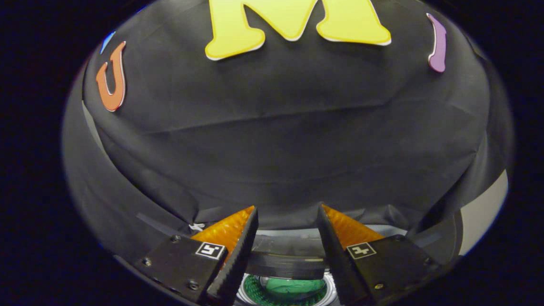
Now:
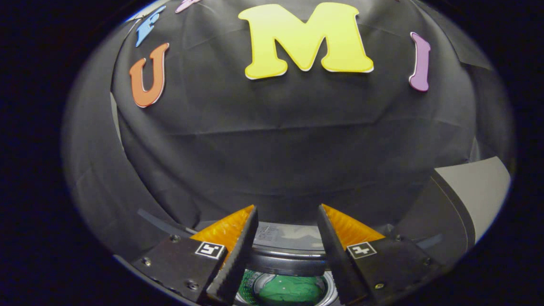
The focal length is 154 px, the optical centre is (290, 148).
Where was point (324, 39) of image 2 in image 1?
[319, 0]
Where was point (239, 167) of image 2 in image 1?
[224, 162]
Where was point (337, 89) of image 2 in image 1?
[340, 63]
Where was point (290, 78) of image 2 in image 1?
[270, 53]
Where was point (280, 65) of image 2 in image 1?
[253, 36]
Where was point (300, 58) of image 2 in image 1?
[284, 25]
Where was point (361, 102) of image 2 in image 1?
[370, 81]
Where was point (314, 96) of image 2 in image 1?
[308, 73]
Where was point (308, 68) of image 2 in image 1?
[296, 37]
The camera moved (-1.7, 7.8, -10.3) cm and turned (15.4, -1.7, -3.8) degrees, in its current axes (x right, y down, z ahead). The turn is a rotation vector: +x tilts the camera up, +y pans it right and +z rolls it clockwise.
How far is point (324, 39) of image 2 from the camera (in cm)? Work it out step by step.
Match in image 1: (319, 0)
Lens distortion: too large to triangulate
Depth by eye ≈ 30.2 cm
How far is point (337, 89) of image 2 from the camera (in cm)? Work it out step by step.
Match in image 1: (340, 63)
Lens distortion: too large to triangulate
Depth by eye ≈ 38.6 cm
